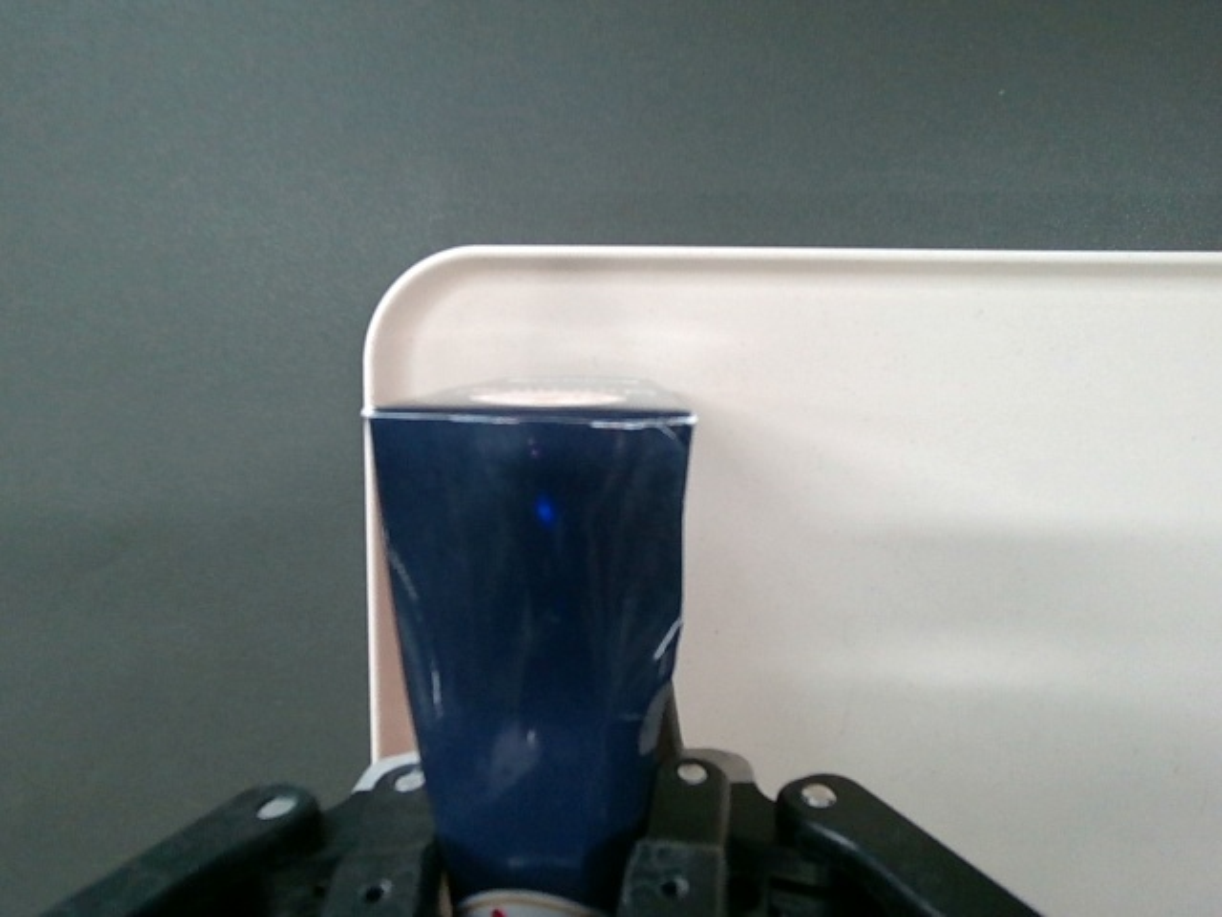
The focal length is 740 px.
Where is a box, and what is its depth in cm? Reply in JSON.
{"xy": [535, 631], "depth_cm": 8.8}
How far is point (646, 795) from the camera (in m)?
0.101
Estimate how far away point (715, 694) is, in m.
0.225
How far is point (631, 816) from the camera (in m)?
0.096
